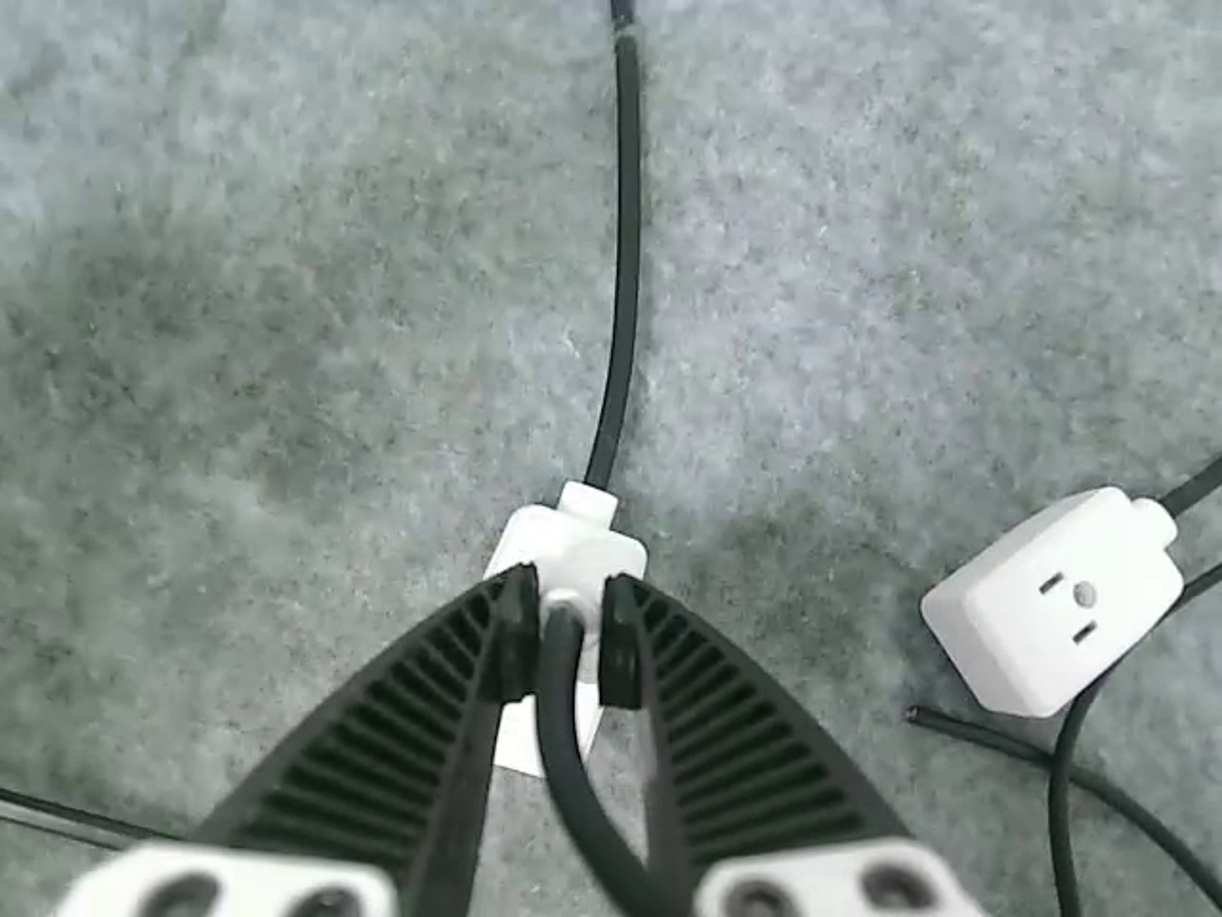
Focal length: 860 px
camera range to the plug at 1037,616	0.177 meters
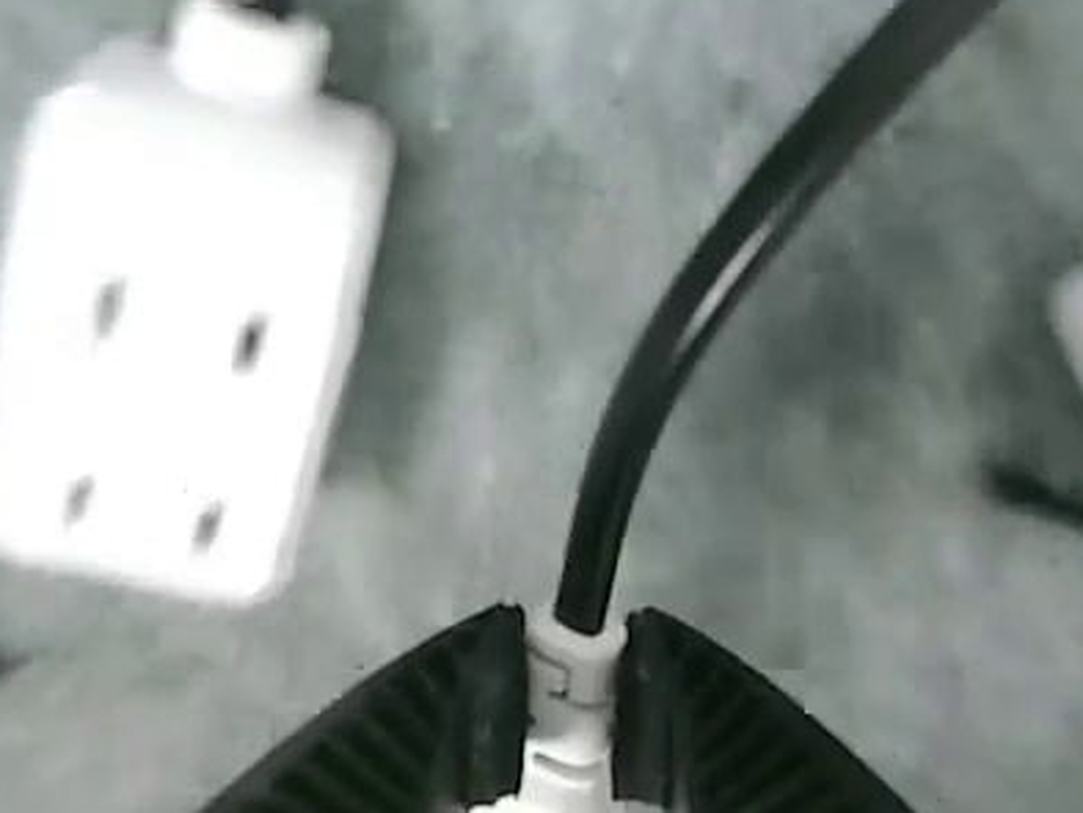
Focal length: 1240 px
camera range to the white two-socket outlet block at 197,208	0.104 meters
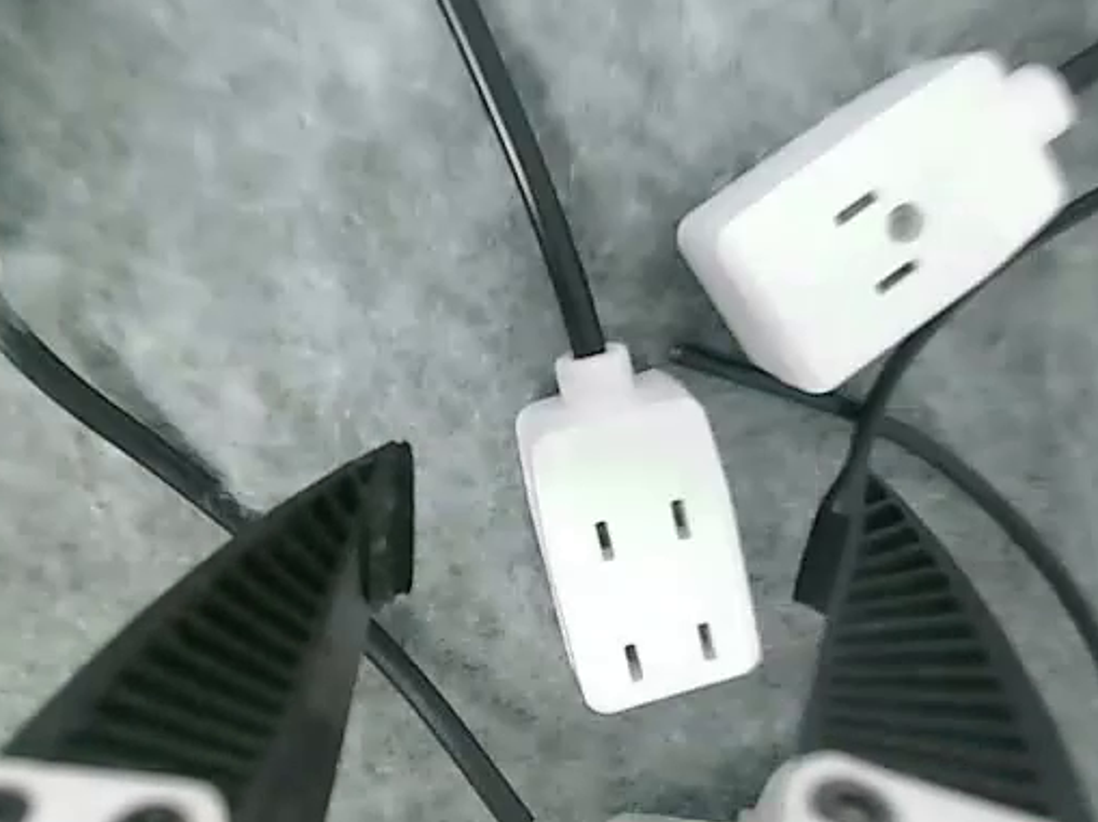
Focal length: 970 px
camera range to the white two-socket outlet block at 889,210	0.137 meters
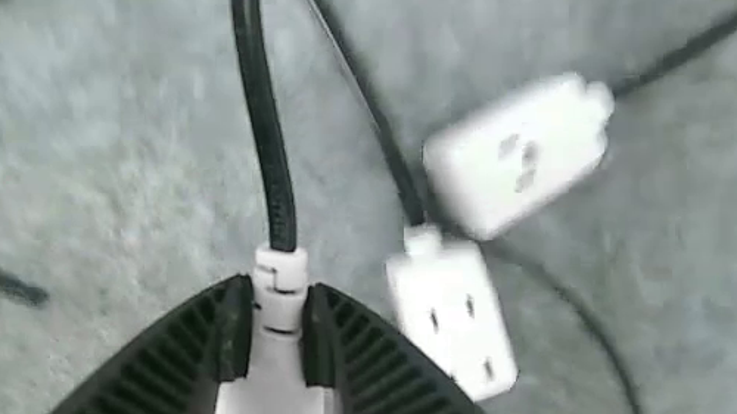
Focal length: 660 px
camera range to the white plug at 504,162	0.197 meters
